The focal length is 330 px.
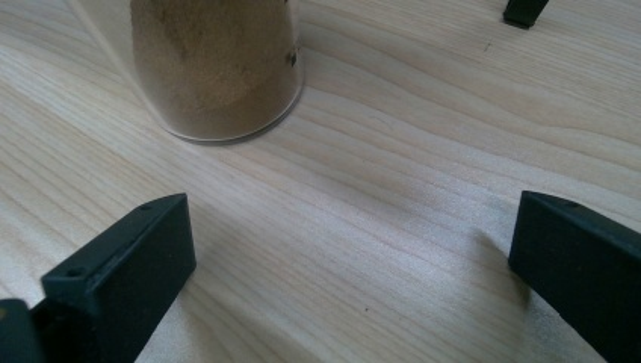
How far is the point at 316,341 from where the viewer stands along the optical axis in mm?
88

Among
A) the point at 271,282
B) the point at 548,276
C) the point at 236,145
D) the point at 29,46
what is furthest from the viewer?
the point at 29,46

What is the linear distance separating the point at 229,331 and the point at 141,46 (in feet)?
0.252

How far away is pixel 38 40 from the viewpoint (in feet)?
0.470

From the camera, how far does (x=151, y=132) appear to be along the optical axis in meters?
0.120

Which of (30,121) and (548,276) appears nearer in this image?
(548,276)

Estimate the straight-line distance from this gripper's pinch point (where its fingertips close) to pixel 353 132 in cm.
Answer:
2.5

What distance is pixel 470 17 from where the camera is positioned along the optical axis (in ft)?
0.475

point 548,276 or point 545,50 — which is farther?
point 545,50

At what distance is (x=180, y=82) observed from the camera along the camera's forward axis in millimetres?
89

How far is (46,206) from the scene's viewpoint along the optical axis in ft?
0.353

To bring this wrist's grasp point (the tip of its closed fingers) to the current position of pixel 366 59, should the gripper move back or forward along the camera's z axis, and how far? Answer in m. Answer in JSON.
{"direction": "forward", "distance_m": 0.022}

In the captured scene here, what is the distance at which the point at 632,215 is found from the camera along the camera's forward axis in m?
0.102

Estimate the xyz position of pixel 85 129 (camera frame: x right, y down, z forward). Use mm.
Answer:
(-87, -19, 121)

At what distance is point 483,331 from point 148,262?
0.279 feet

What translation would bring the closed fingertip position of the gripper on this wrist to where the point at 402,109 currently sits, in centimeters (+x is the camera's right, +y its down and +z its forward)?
(2.2, -3.3, 1.0)

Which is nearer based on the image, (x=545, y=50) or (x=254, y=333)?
(x=254, y=333)

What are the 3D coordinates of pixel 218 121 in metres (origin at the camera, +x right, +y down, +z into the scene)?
(-0.032, -0.019, 0.105)

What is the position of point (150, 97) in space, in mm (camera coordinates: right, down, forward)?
(-51, -25, 98)

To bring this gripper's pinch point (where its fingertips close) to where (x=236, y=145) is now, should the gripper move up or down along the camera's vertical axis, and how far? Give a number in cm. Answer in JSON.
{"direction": "up", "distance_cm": 1.9}

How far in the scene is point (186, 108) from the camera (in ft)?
0.324

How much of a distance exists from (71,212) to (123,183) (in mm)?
18

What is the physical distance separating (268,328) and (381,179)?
5.7 cm

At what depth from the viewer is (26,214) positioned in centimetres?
10.6

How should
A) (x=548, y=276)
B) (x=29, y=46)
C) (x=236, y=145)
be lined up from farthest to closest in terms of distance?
(x=29, y=46)
(x=236, y=145)
(x=548, y=276)

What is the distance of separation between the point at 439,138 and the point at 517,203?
3.3 cm

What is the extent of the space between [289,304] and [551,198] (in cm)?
7.1
